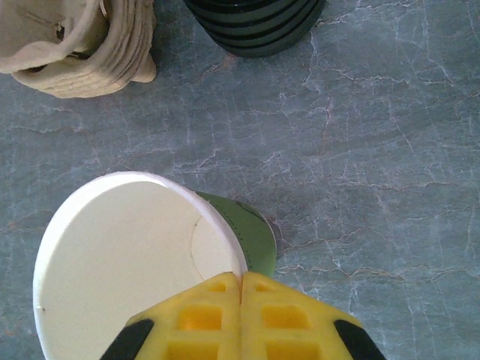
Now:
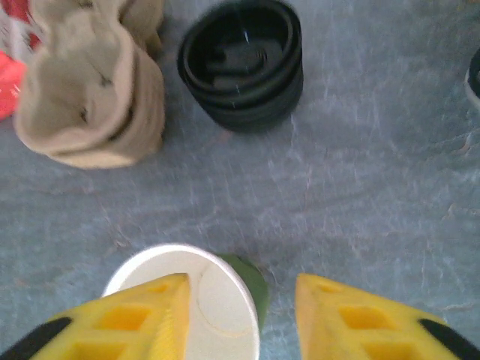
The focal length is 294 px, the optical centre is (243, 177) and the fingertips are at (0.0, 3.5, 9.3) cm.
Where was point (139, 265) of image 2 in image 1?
[98, 195]
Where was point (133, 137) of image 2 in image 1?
[110, 54]
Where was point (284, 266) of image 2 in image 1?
[293, 219]
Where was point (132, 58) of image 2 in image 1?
out of view
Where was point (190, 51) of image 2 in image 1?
out of view
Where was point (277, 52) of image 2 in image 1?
out of view
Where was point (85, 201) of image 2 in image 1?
[74, 140]
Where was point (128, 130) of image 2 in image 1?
[104, 45]
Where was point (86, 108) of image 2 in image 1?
[64, 26]
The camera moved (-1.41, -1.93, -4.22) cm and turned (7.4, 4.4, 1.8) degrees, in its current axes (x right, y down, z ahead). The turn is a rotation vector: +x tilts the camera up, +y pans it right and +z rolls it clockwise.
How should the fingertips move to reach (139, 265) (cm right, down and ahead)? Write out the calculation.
Match in image 1: (98, 195)
Lens distortion: small
Corrected for the turn = (98, 195) rotated by (-7.4, -4.4, -1.8) degrees = (67, 241)
Shift in x = 67 - 139 = -72 px
Pixels from centre = 67 - 243 = -176 px
Depth = (focal length * move right - pixels from centre * move ahead) / shift = (294 * (-1.41) - (-176) * (-4.22)) / (-72) = (-414.54 - 742.72) / (-72) = -1157.26 / (-72) = 16.1 cm
Right of the camera = (x - centre x) * depth / focal length = (139 - 243) * 16.1 / 294 = -5.7 cm
Down from the camera = (y - centre y) * depth / focal length = (265 - 177) * 16.1 / 294 = 4.8 cm
Offset = (right, down, depth) - fingertips = (-5.7, 4.8, 16.1) - (0.0, 3.5, 9.3) = (-5.7, 1.3, 6.8) cm
If I closed now, would that point be between the fingertips? no
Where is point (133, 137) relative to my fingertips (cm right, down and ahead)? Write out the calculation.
Match in image 1: (110, 54)
Lens distortion: small
Corrected for the turn = (110, 54) rotated by (-7.4, -4.4, -1.8) degrees = (85, 97)
Shift in x = 85 - 133 = -48 px
Pixels from centre = 85 - 243 = -158 px
Depth = (focal length * move right - pixels from centre * move ahead) / shift = (294 * (-1.41) - (-158) * (-4.22)) / (-48) = (-414.54 - 666.76) / (-48) = -1081.3 / (-48) = 22.5 cm
Right of the camera = (x - centre x) * depth / focal length = (133 - 243) * 22.5 / 294 = -8.4 cm
Down from the camera = (y - centre y) * depth / focal length = (137 - 177) * 22.5 / 294 = -3.1 cm
Offset = (right, down, depth) - fingertips = (-8.4, -3.1, 22.5) - (0.0, 3.5, 9.3) = (-8.4, -6.6, 13.2) cm
If I closed now, would that point be between the fingertips? no
